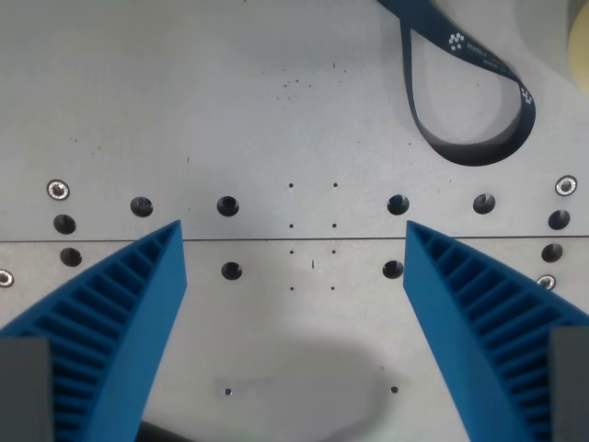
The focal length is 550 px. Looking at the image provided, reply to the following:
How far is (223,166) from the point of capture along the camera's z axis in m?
0.444

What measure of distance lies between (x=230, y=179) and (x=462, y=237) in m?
0.202

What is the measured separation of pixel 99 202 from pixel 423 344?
0.313 meters

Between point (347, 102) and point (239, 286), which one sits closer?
point (347, 102)

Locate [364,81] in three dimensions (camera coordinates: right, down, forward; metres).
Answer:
(0.050, -0.109, 0.417)

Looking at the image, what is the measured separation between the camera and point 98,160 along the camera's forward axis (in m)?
0.440

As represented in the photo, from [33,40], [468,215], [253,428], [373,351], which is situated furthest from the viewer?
[253,428]

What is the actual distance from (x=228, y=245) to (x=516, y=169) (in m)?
0.244

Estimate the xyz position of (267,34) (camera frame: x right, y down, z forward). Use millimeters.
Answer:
(-22, -138, 402)

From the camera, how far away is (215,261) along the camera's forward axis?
0.480 m

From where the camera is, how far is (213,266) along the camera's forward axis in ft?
1.580

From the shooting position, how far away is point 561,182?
1.493 feet

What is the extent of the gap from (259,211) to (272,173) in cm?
3.5

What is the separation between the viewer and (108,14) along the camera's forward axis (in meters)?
0.395

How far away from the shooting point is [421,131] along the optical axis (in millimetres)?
433

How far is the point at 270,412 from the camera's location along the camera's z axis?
552mm

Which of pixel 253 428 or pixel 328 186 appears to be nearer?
pixel 328 186
